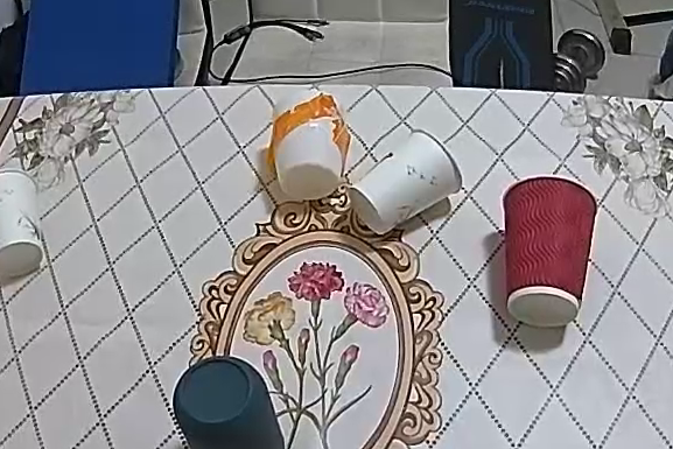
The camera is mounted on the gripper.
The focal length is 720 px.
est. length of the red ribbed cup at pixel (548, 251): 12.9 cm
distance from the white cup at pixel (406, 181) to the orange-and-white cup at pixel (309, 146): 9.7 cm
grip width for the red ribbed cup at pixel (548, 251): 7.9 cm
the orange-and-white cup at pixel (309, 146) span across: 8.0 cm
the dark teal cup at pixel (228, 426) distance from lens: 45.8 cm
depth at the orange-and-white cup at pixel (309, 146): 65.9 cm
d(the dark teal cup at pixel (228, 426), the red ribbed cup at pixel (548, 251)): 29.4 cm
